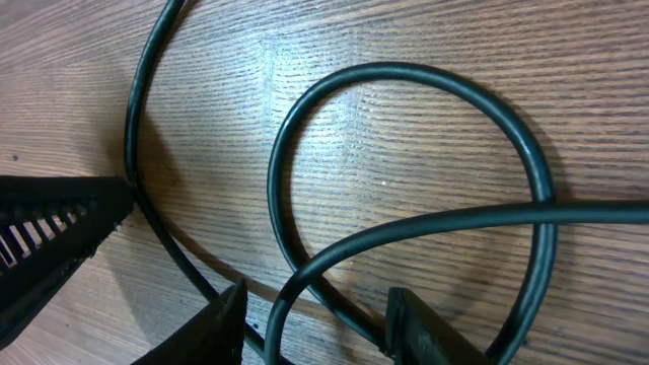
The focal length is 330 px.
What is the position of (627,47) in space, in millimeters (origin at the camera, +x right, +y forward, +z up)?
(74, 79, 33)

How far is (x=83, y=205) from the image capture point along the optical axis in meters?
0.149

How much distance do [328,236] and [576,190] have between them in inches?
3.09

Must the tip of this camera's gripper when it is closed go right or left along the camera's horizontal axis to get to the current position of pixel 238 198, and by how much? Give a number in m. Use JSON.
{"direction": "left", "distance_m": 0.036}

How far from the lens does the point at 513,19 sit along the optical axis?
0.292ft

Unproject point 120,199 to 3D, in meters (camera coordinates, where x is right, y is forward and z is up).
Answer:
(-0.097, 0.157, -0.008)

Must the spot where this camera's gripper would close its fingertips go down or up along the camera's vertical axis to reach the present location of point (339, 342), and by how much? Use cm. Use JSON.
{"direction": "down", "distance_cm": 2.9}

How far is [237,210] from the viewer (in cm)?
14.4

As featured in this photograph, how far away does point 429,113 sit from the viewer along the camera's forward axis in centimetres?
10.3

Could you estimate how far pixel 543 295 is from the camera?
0.091 m

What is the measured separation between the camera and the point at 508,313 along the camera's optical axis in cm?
10.0

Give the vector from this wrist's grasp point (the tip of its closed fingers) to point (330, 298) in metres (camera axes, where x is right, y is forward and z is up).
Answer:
(0.004, 0.031, -0.010)

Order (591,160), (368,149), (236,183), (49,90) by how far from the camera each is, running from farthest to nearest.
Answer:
(49,90) → (236,183) → (368,149) → (591,160)

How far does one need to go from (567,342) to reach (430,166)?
0.063 metres

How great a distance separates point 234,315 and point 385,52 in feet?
0.295

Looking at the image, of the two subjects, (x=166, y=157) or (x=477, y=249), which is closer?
(x=477, y=249)

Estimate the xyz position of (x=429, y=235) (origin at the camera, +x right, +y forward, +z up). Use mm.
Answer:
(35, 108, -18)

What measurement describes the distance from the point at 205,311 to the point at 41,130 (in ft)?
0.724

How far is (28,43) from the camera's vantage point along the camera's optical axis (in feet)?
0.677

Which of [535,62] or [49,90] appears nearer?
[535,62]

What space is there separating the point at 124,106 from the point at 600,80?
0.196 meters

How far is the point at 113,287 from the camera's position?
200 millimetres

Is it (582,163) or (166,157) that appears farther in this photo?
(166,157)

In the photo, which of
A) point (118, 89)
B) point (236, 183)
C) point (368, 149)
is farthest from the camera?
point (118, 89)

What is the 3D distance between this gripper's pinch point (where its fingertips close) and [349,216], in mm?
35

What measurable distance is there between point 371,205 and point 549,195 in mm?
52

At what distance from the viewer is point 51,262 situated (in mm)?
129
